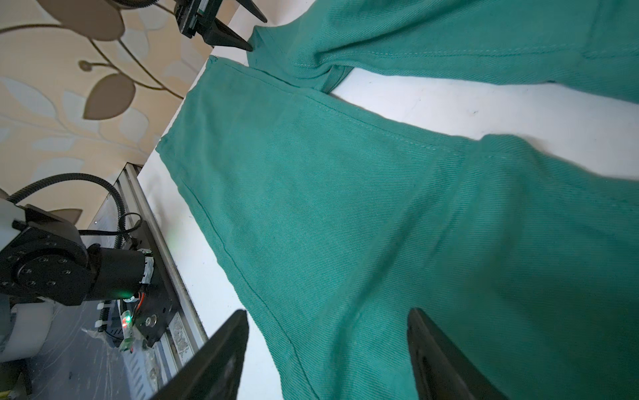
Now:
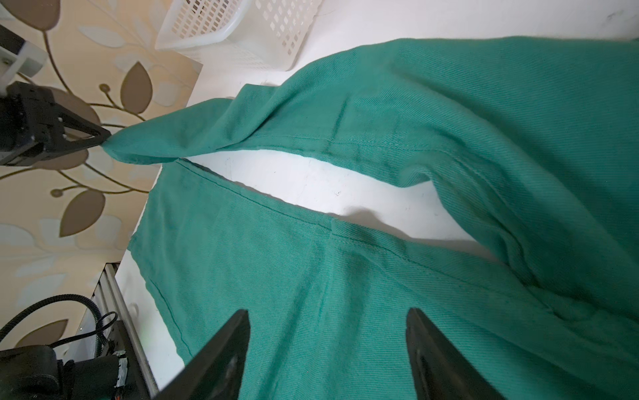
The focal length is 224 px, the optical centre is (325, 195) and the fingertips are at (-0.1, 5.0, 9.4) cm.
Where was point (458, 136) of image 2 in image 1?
out of view
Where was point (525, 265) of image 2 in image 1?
out of view
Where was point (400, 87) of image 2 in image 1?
out of view
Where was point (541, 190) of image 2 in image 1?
out of view
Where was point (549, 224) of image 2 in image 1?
out of view
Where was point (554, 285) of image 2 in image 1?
out of view
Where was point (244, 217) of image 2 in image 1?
[320, 127]
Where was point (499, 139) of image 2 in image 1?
out of view
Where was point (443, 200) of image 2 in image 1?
out of view
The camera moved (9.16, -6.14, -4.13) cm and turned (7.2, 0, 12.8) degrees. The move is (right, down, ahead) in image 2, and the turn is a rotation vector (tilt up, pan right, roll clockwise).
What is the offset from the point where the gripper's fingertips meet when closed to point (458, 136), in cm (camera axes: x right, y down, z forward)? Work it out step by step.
Same point in image 1: out of view, so can't triangulate
Depth ≈ 16.3 cm
Right of the camera ≈ 9.6 cm
Down from the camera ≈ -4.0 cm
Offset = (right, down, depth) − fingertips = (9.6, -4.0, 16.3) − (-0.1, 5.0, 9.4) = (9.7, -9.0, 6.9) cm
Between the fingers? no
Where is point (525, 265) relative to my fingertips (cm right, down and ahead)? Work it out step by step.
Same point in image 1: out of view, so can't triangulate
Depth ≈ 13.3 cm
Right of the camera ≈ 11.9 cm
Down from the camera ≈ 3.9 cm
Offset = (right, down, depth) − fingertips = (11.9, 3.9, 13.3) − (-0.1, 5.0, 9.4) = (12.0, -1.1, 3.9) cm
Between the fingers? no
